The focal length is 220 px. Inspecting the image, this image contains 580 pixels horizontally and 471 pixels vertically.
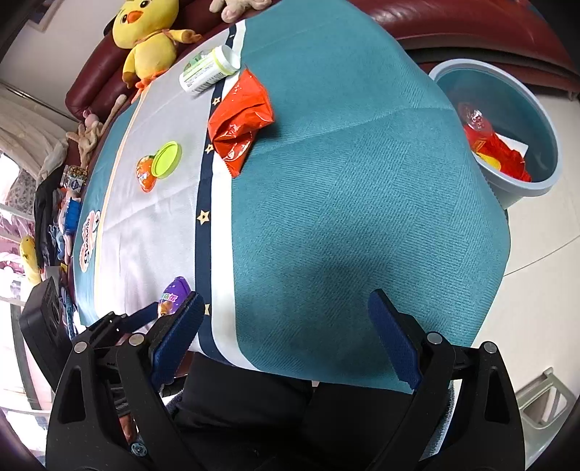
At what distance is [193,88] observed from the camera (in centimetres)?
27.2

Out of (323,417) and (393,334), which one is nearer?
(393,334)

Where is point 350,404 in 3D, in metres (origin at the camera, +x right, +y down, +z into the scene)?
(0.066, 0.176, 0.174)

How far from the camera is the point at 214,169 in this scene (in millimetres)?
224

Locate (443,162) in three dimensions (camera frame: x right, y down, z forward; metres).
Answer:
(0.115, -0.052, 0.127)

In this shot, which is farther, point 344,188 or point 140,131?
point 140,131

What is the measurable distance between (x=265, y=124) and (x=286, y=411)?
0.302 metres

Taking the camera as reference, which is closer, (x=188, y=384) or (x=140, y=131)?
(x=188, y=384)

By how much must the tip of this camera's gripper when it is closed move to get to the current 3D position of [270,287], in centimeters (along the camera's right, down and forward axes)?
(-1.3, 0.4, 3.7)

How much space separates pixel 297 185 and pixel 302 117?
2.88 inches

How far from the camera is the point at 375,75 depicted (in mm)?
164

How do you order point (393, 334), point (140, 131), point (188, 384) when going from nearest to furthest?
point (393, 334)
point (188, 384)
point (140, 131)

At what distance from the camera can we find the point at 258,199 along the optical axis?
189 mm

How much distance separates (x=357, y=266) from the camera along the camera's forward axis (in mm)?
142

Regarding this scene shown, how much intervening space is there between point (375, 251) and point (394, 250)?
0.013 m

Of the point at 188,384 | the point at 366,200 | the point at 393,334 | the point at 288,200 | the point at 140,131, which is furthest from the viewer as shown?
the point at 140,131

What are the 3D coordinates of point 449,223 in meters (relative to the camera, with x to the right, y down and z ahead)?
(0.109, -0.007, 0.119)

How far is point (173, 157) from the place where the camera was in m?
0.260

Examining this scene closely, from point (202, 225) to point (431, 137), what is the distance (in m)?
0.220

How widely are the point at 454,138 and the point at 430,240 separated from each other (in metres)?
0.087

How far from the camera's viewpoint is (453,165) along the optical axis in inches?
4.85

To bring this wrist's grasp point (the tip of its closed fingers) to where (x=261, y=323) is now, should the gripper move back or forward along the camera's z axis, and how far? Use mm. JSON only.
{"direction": "forward", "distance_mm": 33}

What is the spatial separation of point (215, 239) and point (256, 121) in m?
0.112

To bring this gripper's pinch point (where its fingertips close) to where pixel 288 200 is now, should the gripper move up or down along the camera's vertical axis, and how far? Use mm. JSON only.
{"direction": "up", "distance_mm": 63}

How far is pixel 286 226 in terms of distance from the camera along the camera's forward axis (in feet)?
0.564

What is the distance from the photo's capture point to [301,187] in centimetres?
17.3

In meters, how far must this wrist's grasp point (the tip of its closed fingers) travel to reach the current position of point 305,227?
0.056
